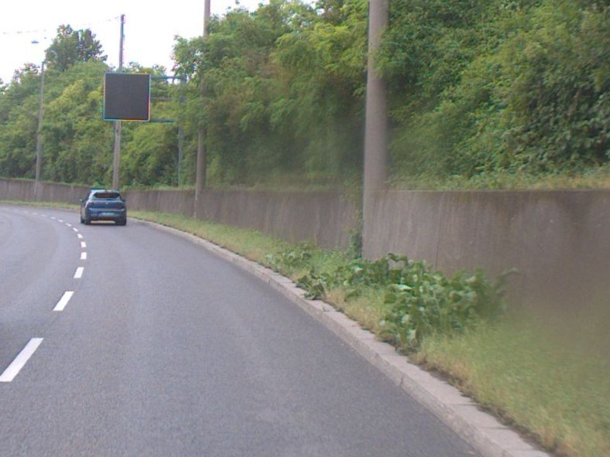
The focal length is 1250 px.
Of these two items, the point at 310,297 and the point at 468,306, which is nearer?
the point at 468,306

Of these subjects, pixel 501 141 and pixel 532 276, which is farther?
pixel 501 141

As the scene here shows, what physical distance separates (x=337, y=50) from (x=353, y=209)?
3056 millimetres

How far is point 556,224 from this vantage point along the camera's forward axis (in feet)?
38.0

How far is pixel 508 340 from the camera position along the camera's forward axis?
10308 millimetres

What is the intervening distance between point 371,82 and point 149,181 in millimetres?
54138

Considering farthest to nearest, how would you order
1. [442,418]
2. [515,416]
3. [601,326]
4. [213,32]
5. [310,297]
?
[213,32]
[310,297]
[601,326]
[442,418]
[515,416]

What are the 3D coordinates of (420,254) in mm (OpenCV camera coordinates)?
(1560, 341, 17134)

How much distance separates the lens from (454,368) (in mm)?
9969

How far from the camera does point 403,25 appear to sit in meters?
21.0

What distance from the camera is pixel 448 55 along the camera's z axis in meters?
20.1

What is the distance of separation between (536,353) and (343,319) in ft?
15.9

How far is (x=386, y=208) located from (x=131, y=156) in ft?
181

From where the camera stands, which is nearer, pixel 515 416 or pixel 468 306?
pixel 515 416

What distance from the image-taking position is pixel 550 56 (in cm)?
1521

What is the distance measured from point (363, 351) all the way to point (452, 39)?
9.25m

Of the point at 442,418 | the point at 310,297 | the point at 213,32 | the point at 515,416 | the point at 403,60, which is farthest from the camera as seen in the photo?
the point at 213,32

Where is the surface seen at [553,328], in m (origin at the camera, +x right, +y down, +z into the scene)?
(2.16, 0.83, 11.09)

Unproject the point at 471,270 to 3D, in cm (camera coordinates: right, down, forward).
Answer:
(161, 38, 1229)

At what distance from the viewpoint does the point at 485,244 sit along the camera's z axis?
13977 millimetres

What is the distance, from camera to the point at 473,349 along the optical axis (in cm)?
980

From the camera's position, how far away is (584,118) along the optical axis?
48.0ft

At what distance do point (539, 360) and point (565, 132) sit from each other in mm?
6124
